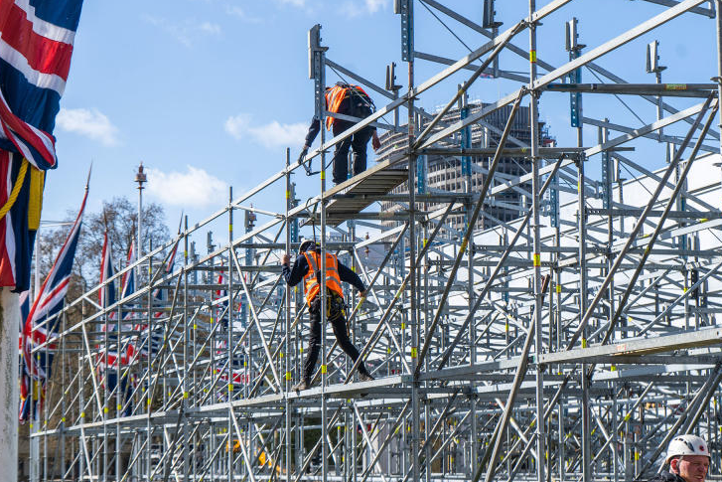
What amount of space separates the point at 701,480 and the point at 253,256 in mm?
19613

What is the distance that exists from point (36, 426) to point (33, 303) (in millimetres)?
3050

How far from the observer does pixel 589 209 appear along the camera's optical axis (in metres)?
13.8

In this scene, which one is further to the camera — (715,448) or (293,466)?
(293,466)

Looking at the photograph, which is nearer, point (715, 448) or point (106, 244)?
point (715, 448)

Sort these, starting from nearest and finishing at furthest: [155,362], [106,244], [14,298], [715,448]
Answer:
[14,298], [715,448], [155,362], [106,244]

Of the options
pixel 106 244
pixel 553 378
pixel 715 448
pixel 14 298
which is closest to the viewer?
pixel 14 298

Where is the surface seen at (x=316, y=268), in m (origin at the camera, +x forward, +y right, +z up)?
(14.07, -0.52, -0.32)

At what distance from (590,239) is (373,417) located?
792cm

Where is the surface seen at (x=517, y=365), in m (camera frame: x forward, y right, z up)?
(10.49, 1.36, -1.07)

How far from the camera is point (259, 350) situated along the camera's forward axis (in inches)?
991

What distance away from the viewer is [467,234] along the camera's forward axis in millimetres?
10898

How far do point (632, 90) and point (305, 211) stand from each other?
6217 mm

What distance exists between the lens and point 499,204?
728 inches

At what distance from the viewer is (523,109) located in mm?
47149

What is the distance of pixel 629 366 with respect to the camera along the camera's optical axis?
14.1m

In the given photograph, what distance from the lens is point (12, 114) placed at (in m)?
10.1

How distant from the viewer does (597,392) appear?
14960 millimetres

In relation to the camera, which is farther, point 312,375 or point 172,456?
point 172,456

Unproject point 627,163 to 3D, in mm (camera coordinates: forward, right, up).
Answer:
(15885, 3484, 1014)

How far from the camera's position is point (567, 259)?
55.0 feet

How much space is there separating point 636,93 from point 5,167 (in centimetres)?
524

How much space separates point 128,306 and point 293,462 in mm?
6245
